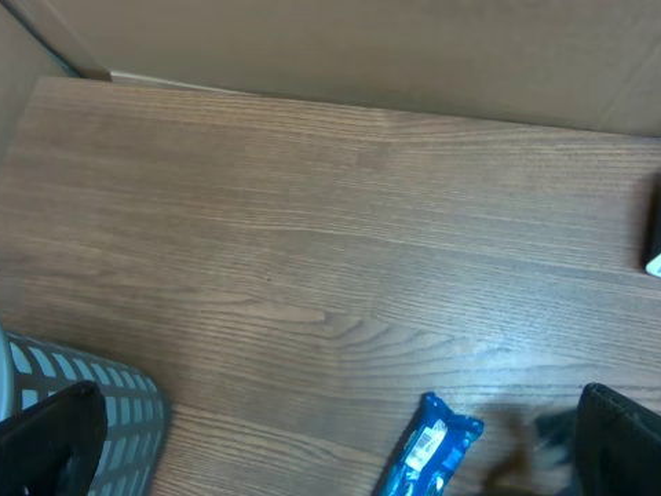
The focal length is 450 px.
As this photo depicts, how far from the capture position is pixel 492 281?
465 mm

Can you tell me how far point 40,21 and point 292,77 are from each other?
1.175ft

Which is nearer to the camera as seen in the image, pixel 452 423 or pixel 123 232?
pixel 452 423

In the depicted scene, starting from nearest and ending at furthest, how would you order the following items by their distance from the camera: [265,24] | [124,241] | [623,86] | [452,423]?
[452,423]
[623,86]
[265,24]
[124,241]

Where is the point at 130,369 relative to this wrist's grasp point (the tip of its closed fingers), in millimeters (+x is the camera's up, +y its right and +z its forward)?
(-78, -184, 315)

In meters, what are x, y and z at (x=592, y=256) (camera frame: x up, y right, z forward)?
(-0.009, 0.272, 0.459)

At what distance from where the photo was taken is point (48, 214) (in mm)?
566

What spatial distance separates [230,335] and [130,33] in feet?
1.328

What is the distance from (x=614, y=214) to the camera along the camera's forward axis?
0.469 metres

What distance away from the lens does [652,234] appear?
45.7cm

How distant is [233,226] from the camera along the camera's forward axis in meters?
0.525

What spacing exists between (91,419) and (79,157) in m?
0.599

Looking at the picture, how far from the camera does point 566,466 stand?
0.405m

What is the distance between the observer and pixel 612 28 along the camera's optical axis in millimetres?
382

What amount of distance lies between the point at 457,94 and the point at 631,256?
0.833 ft

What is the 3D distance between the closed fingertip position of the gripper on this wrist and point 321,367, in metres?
0.377

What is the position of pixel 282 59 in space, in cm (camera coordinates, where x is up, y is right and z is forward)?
(22.5, -5.7, 53.4)

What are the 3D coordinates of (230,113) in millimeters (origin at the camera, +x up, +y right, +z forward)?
(172, -128, 575)

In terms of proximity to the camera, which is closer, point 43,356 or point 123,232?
point 43,356

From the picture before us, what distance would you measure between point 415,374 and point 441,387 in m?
0.028

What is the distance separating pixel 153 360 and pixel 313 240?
0.218 m

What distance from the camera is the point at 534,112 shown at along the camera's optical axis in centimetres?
50.5

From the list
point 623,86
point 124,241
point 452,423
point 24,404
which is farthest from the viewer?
point 124,241

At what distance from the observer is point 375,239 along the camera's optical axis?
0.497 meters

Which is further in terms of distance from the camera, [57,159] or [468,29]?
[57,159]

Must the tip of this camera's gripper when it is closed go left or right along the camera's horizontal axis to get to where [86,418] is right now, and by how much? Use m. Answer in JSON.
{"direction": "left", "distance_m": 0.044}

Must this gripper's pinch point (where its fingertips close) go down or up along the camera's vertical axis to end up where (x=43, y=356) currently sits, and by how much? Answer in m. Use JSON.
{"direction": "down", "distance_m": 0.033}
